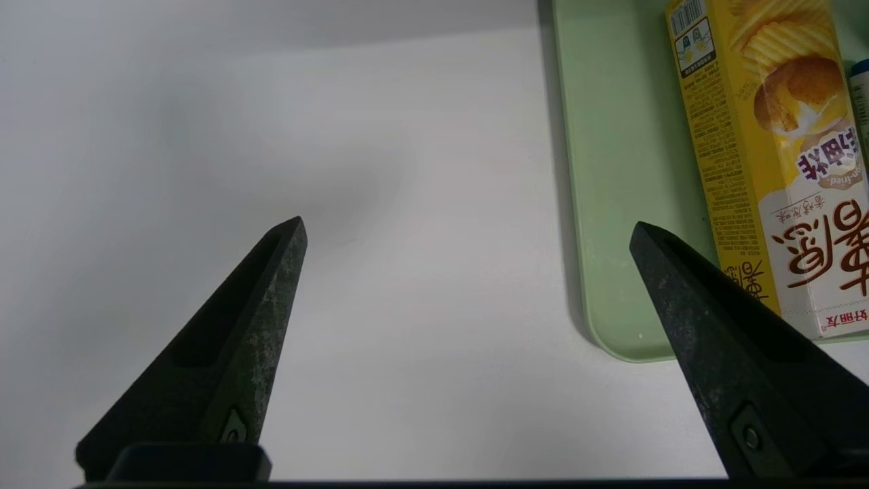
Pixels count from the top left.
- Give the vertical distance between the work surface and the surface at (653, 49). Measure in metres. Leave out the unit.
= 0.000
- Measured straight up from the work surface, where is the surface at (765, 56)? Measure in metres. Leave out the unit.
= 0.064
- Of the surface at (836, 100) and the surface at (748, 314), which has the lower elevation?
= surface at (836, 100)
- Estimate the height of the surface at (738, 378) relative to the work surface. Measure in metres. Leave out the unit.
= 0.210
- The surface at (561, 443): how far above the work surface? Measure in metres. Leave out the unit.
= 0.000
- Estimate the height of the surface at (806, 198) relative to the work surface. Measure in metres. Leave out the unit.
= 0.064
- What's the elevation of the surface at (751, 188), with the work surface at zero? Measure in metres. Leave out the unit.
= 0.050
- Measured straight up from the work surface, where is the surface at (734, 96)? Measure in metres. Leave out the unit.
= 0.052
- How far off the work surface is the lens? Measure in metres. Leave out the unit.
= 0.289
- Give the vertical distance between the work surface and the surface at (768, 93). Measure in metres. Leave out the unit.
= 0.063
